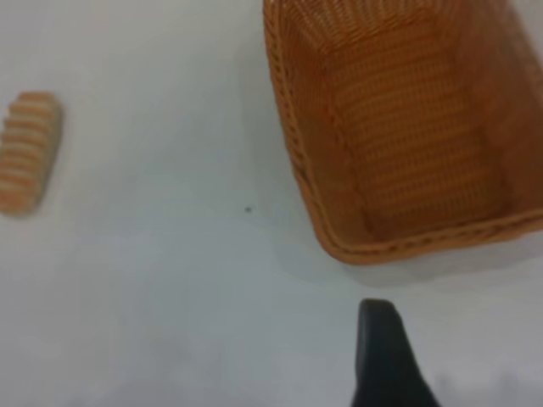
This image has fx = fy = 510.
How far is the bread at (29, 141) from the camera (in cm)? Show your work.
Real span ≈ 14.5 cm
Endpoints: (15, 215), (39, 93)
Span in pixels = √((39 - 15)² + (215 - 93)²) = 124 px
Distance = focal length · real span / span in pixels = 510 · 14.5 / 124 = 59.6 cm
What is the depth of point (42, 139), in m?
0.582
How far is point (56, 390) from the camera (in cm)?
50.1
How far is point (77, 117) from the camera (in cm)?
61.2
